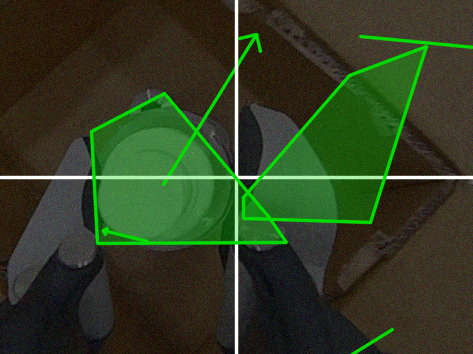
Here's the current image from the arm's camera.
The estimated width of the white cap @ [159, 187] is 25 mm.
